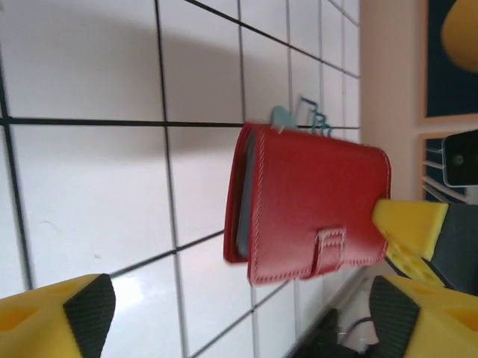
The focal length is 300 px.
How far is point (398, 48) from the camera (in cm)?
59.8
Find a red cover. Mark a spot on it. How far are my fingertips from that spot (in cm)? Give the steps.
Where the fingertips would meet: at (242, 288), depth ≈ 9.4 cm
Red cover: at (319, 186), depth ≈ 15.9 cm
Ahead = object depth − fingertip depth = 15.9 − 9.4 = 6.5 cm
Right of the fingertips ≈ 4.2 cm
Down from the fingertips ≈ -3.1 cm
Distance = √(ahead² + right² + down²) = √(6.5² + 4.2² + (-3.1)²) = 8.3 cm
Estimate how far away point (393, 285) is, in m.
0.080
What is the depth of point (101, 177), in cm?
18.6
